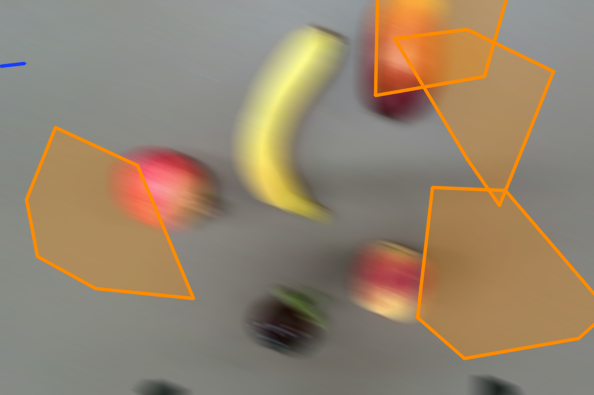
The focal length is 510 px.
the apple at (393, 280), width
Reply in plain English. Maybe 2.7 inches.
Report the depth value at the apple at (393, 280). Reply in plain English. I'd estimate 19.5 inches.
